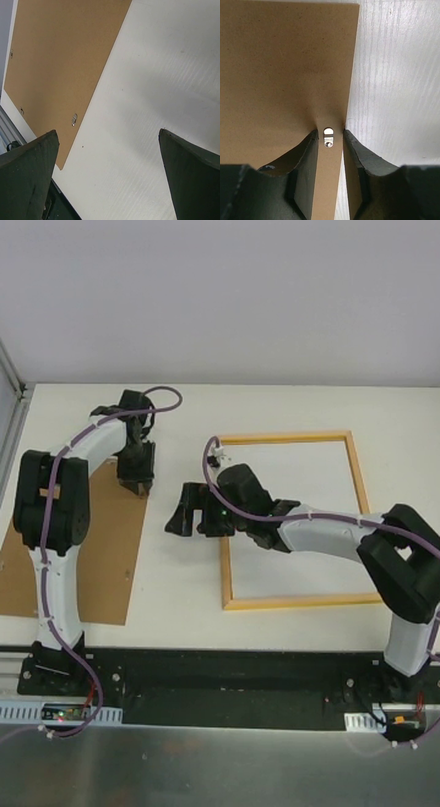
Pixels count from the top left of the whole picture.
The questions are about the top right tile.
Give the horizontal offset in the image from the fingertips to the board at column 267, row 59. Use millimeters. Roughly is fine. 38 left
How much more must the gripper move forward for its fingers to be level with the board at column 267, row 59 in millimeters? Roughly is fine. 14
